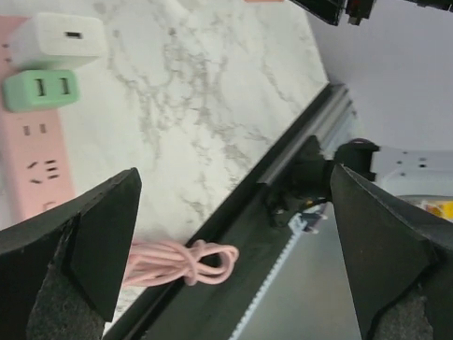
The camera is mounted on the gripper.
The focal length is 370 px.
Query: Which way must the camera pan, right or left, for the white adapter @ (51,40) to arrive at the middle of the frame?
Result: left
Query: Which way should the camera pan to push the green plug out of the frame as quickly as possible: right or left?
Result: right
